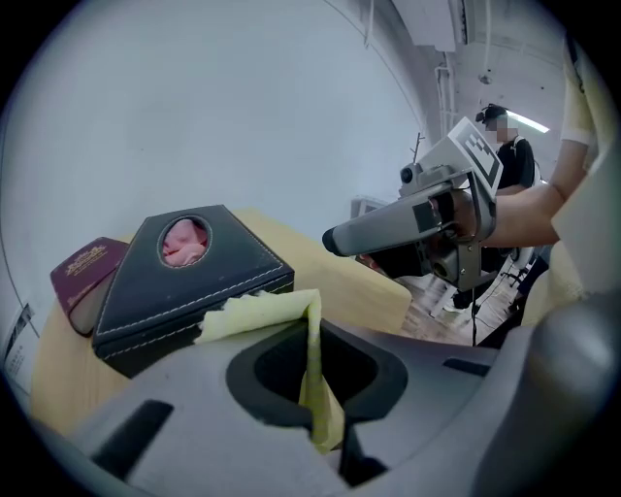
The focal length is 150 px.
Need the farther of the spot at pixel (x=394, y=290) and the cloth located at (x=292, y=315) from the camera.
The spot at pixel (x=394, y=290).
For the spot at pixel (x=396, y=310) and the spot at pixel (x=278, y=342), whose distance to the camera is larger?
The spot at pixel (x=396, y=310).
Estimate the depth separation of the spot at pixel (x=282, y=132) relative to the spot at pixel (x=274, y=317). Answer in millimetres.
~461 mm.
